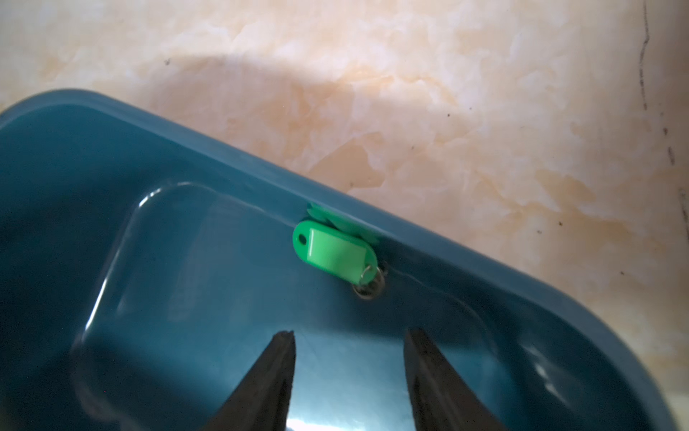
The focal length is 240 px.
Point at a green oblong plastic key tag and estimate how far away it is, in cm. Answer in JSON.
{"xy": [338, 253], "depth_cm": 11.2}
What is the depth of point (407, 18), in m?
0.14
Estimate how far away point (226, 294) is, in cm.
13.6
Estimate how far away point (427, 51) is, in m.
0.14
